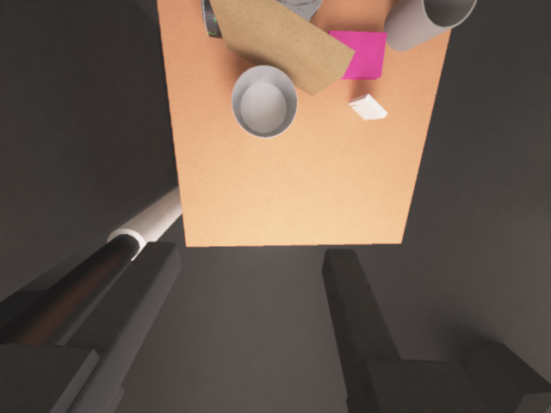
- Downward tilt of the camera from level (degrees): 71°
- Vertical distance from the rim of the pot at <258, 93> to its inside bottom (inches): 4 inches
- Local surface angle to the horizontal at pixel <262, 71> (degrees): 87°
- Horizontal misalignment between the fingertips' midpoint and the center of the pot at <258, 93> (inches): 4 inches
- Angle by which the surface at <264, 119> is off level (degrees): 0°
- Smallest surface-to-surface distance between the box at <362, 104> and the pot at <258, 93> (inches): 5 inches
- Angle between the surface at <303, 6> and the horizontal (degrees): 43°
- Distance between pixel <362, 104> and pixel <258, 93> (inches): 9 inches
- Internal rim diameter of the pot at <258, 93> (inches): 5 inches
